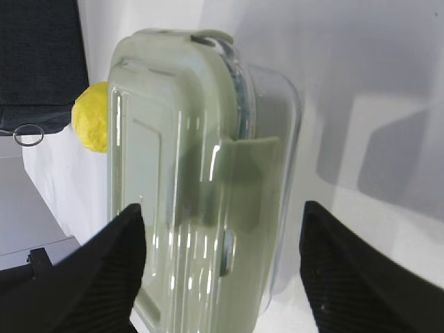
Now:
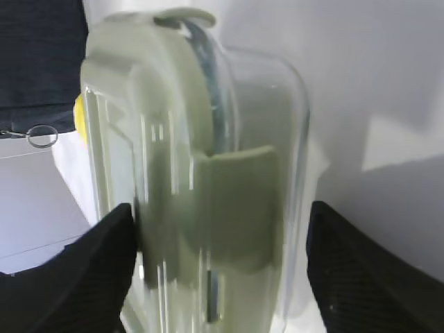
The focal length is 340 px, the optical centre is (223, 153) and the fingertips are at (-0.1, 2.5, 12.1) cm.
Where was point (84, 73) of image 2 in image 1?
[115, 76]
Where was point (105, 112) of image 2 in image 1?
[131, 109]
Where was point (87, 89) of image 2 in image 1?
[114, 89]
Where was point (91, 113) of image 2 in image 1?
[115, 111]
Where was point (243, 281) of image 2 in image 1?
[248, 240]
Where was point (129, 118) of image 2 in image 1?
[161, 113]
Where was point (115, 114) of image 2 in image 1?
[144, 111]
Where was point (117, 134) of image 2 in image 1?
[144, 128]
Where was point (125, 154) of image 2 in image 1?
[151, 144]
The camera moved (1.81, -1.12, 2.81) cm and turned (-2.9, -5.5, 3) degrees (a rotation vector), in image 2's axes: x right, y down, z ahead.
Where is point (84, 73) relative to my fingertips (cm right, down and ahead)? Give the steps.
Match in image 1: (115, 76)
Lens distortion: small
With the camera's turn undone = (115, 76) rotated by (2.9, 5.5, -3) degrees = (145, 65)
Shift in x = 145 - 84 = 61 px
Pixels from centre = 145 - 223 = -78 px
Depth = (focal length * move right - pixels from centre * move ahead) / shift = (340 * 1.81 - (-78) * 2.81) / 61 = (615.4 - (-219.18)) / 61 = 834.58 / 61 = 13.7 cm
Right of the camera = (x - centre x) * depth / focal length = (84 - 223) * 13.7 / 340 = -5.6 cm
Down from the camera = (y - centre y) * depth / focal length = (73 - 153) * 13.7 / 340 = -3.2 cm
From the fingertips = (right, down, depth) - fingertips = (-5.6, -3.2, 13.7) - (-0.1, 2.5, 12.1) = (-5.5, -5.7, 1.6) cm
Between the fingers? no
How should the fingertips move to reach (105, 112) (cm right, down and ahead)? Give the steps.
Match in image 1: (131, 109)
Lens distortion: small
With the camera's turn undone = (131, 109) rotated by (2.9, 5.5, -3) degrees = (162, 96)
Shift in x = 162 - 105 = 57 px
Pixels from centre = 162 - 223 = -61 px
Depth = (focal length * move right - pixels from centre * move ahead) / shift = (340 * 1.81 - (-61) * 2.81) / 57 = (615.4 - (-171.41)) / 57 = 786.81 / 57 = 13.8 cm
Right of the camera = (x - centre x) * depth / focal length = (105 - 223) * 13.8 / 340 = -4.8 cm
Down from the camera = (y - centre y) * depth / focal length = (112 - 153) * 13.8 / 340 = -1.7 cm
From the fingertips = (right, down, depth) - fingertips = (-4.8, -1.7, 13.8) - (-0.1, 2.5, 12.1) = (-4.7, -4.2, 1.7) cm
Between the fingers? no
